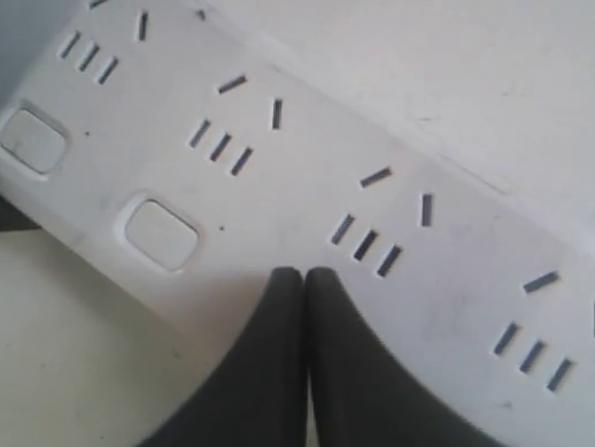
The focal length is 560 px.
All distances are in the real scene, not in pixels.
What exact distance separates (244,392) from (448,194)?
2.89 inches

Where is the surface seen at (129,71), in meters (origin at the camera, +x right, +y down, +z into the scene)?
(-0.043, -0.039, 0.144)

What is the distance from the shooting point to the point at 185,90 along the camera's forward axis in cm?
14.2

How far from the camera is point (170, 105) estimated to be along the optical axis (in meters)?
0.142

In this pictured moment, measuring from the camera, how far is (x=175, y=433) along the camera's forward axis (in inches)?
2.84

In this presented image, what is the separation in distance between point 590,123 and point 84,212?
0.449ft

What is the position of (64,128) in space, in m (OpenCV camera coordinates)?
(-0.059, -0.024, 0.143)

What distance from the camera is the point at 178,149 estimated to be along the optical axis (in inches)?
5.52

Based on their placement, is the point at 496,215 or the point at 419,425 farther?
the point at 496,215

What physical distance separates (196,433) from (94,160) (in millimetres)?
90

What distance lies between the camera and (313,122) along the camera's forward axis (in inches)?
5.47

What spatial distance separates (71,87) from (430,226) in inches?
3.80

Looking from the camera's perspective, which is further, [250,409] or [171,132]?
[171,132]

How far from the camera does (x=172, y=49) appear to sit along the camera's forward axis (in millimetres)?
144

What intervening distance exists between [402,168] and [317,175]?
20mm

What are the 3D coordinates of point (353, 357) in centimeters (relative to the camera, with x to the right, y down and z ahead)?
(0.9, 2.1, 8.9)

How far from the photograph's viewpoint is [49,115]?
14.4 centimetres

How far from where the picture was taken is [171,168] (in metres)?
0.140

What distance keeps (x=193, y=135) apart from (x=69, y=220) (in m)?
0.037

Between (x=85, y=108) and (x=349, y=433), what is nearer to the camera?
(x=349, y=433)

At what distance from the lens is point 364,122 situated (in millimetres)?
138
